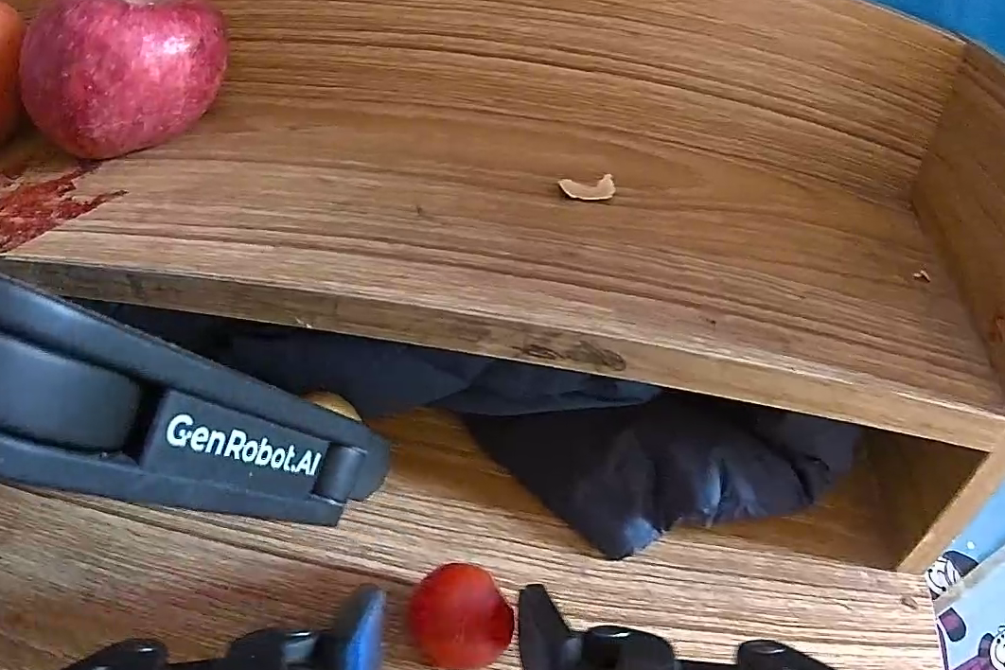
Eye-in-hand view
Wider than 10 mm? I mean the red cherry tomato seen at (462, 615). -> Yes.
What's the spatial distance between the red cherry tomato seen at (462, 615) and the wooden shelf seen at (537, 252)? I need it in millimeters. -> 87
